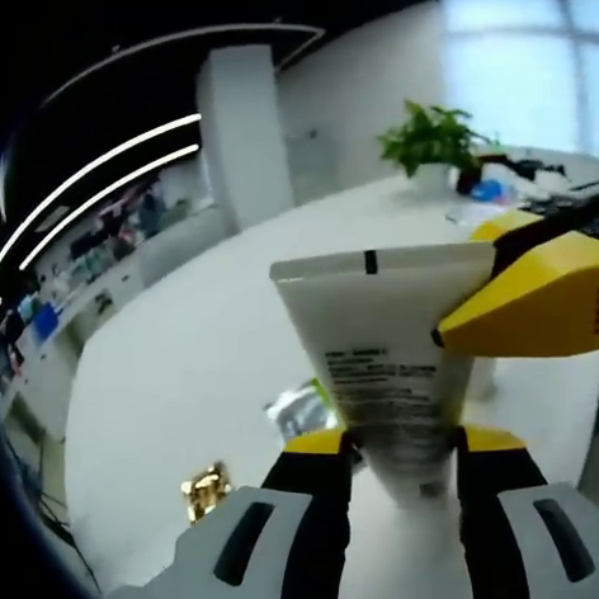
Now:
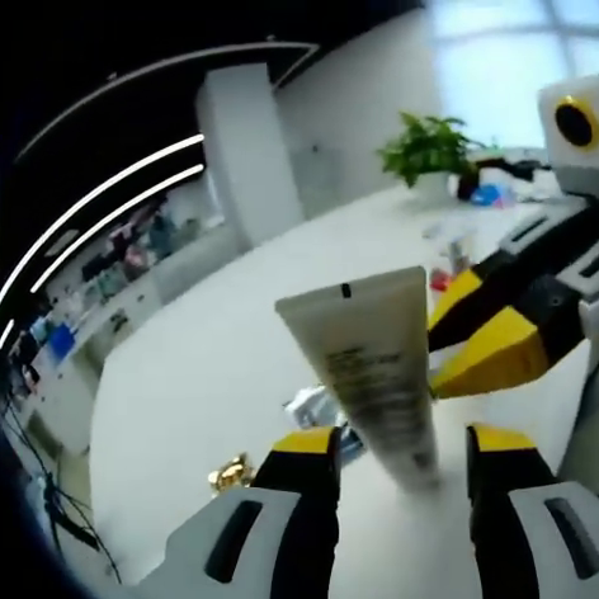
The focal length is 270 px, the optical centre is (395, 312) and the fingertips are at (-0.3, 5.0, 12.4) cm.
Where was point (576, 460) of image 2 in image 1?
[589, 478]
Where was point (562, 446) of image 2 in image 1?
[578, 465]
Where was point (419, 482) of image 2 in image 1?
[423, 505]
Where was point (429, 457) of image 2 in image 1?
[441, 485]
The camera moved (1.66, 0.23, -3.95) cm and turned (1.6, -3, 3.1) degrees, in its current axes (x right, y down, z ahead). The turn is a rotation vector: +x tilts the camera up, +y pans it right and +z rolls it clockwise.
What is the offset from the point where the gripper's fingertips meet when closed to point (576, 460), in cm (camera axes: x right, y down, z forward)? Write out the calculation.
In image 1: (589, 478)
Lens distortion: too large to triangulate
Depth ≈ 17.5 cm
Right of the camera ≈ 16.4 cm
Down from the camera ≈ 13.3 cm
From the fingertips = (right, down, depth) - fingertips = (16.4, 13.3, 17.5) - (-0.3, 5.0, 12.4) = (16.7, 8.3, 5.1) cm
Would closing now pinch that exact spot? no
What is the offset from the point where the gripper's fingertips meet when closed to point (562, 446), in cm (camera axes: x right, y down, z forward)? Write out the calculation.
In image 1: (578, 465)
Lens distortion: too large to triangulate
Depth ≈ 18.5 cm
Right of the camera ≈ 15.0 cm
Down from the camera ≈ 11.9 cm
From the fingertips = (right, down, depth) - fingertips = (15.0, 11.9, 18.5) - (-0.3, 5.0, 12.4) = (15.3, 6.9, 6.1) cm
Would closing now pinch that exact spot? no
